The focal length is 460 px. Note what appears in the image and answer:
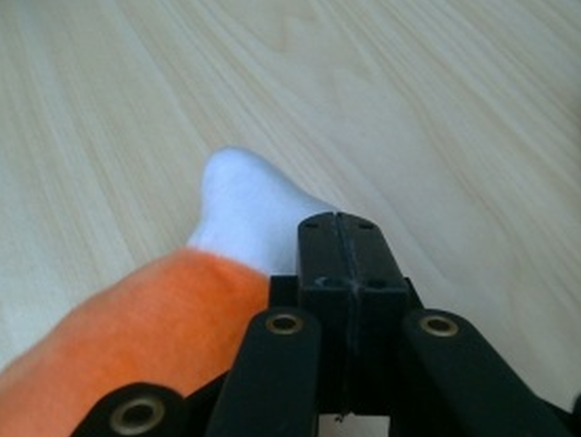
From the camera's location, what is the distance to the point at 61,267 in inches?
5.77

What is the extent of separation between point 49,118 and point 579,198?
0.649ft

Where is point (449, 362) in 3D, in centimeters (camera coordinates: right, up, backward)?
(2.2, -1.9, -6.2)

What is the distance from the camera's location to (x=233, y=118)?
17.4 centimetres

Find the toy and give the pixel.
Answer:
(147,333)

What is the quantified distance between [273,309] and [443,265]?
0.299 ft

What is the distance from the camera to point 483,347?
0.065 m

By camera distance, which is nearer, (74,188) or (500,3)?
(74,188)

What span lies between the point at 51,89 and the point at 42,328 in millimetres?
97

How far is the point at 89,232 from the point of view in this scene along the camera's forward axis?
0.152 meters

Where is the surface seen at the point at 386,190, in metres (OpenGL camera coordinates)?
(0.034, 0.010, -0.161)

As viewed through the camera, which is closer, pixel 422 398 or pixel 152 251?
pixel 422 398

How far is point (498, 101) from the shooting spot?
0.180 metres

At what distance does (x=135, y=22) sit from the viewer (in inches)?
7.79

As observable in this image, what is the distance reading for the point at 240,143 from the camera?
0.169 meters

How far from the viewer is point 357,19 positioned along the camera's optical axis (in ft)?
0.657

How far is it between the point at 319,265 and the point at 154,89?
12.9 centimetres
